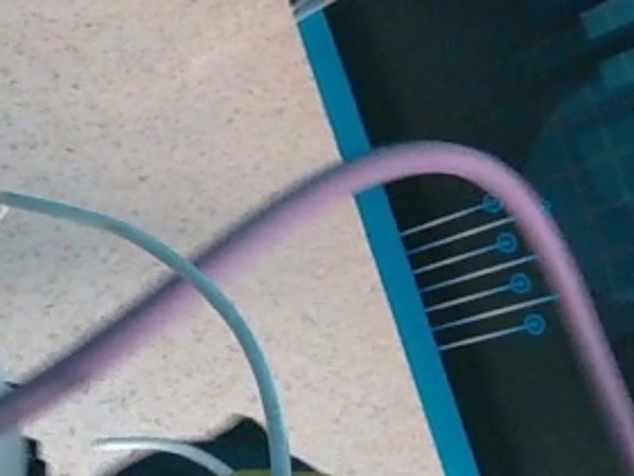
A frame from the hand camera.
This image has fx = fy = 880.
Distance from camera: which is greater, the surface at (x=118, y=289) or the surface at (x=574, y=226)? The surface at (x=574, y=226)
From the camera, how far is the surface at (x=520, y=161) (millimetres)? Roughly 756 mm
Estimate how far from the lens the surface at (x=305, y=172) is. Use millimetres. Roughly 725 mm
